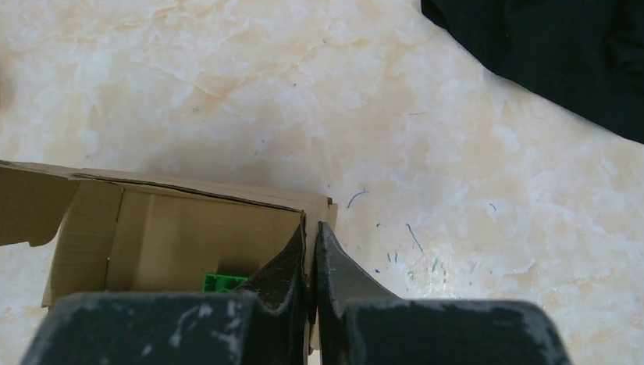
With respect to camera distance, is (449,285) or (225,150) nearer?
(449,285)

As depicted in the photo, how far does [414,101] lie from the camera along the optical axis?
27.7cm

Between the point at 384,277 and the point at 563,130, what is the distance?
18.6cm

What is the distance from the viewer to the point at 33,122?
0.969ft

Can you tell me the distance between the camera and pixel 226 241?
268 mm

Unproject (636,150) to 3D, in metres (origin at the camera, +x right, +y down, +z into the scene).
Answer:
(0.248, -0.025, 0.261)

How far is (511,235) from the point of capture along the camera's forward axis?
258 mm

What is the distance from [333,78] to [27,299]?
310 mm

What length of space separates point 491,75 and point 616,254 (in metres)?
0.167

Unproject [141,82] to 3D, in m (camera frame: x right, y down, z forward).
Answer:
(-0.158, -0.087, 0.295)

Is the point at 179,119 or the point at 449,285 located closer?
the point at 449,285

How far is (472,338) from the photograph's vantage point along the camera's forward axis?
0.102 feet

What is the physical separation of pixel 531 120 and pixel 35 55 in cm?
43.5

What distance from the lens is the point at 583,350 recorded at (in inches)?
9.57

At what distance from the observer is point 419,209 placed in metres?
0.265

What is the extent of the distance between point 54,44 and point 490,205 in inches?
15.90

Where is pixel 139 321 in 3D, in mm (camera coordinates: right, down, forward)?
(-17, 13, 32)

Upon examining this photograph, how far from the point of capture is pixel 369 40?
0.287 meters

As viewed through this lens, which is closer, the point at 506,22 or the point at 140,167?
the point at 506,22

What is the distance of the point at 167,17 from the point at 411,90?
22.6 centimetres

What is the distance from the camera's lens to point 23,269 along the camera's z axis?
0.911 ft
